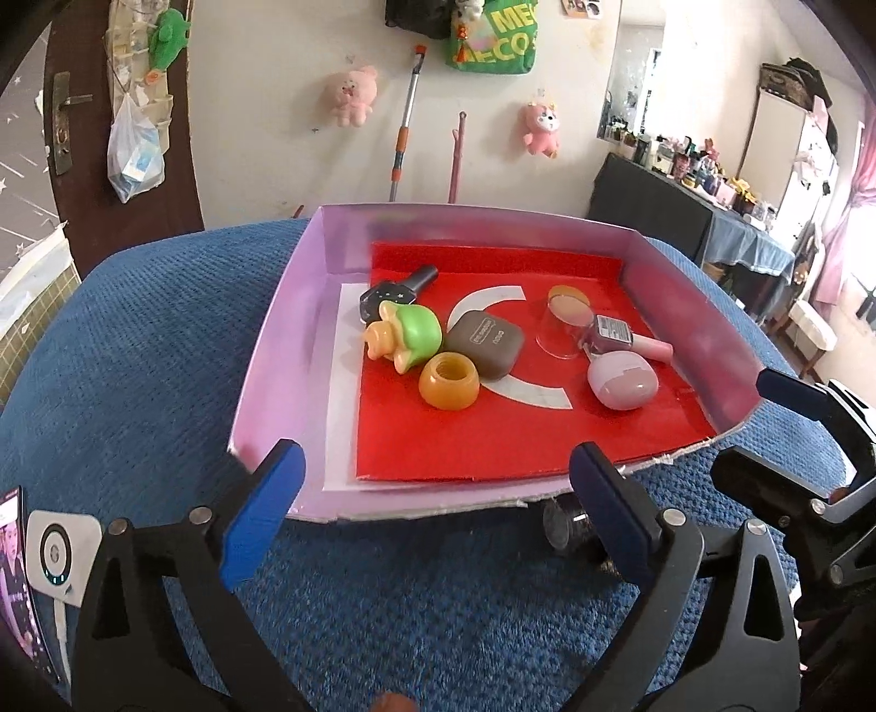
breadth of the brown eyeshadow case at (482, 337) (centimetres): 4.8
